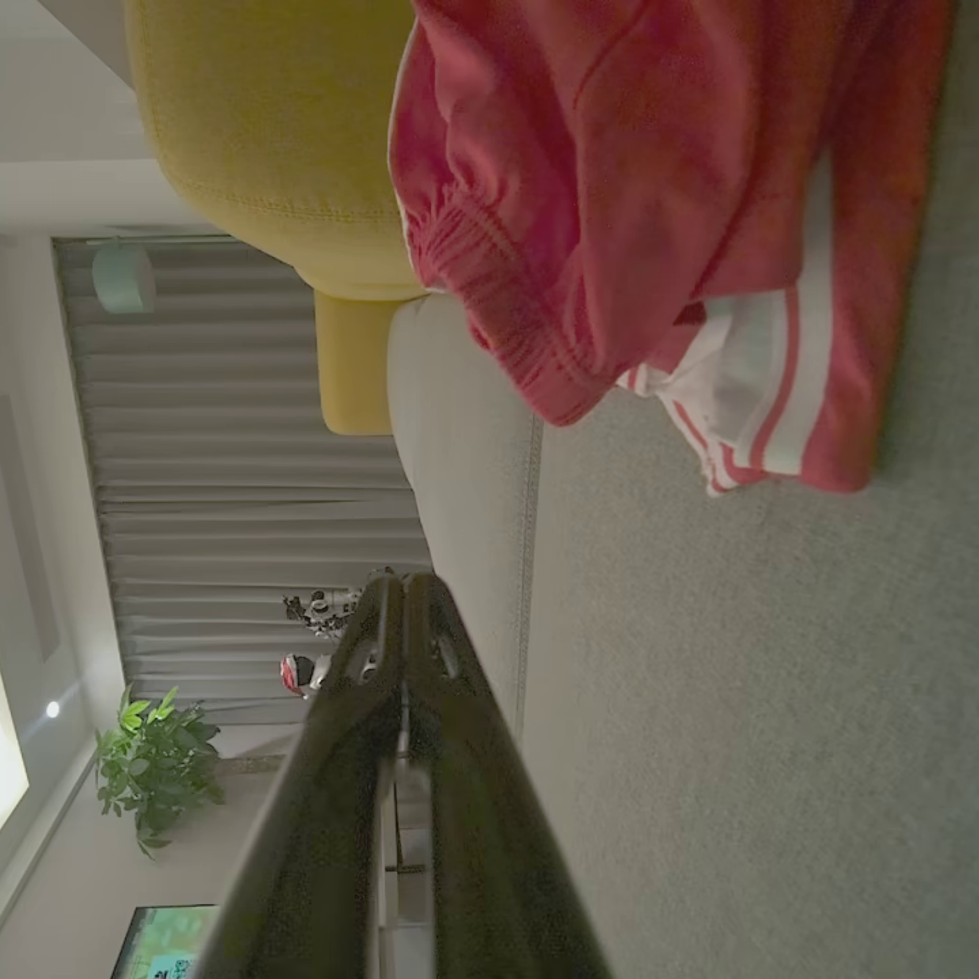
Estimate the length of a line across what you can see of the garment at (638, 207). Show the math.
Actual size ≈ 14.2 cm
Endpoints: (392, 172), (913, 248)
Size in pixels = √((913 - 392)² + (248 - 172)²) = 527 px
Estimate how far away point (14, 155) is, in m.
1.661
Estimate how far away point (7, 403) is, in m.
3.608
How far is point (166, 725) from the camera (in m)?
3.636
